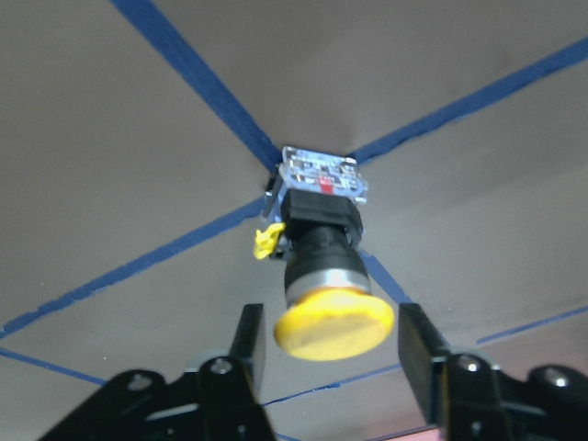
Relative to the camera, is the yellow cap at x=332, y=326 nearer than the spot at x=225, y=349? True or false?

true

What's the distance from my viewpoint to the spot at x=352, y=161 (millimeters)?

215 mm

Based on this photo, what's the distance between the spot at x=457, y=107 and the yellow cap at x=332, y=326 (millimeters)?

121 mm

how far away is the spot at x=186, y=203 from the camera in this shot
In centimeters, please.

22.7 cm

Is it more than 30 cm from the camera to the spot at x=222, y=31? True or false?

false

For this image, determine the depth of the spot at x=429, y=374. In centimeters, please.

11.5 cm

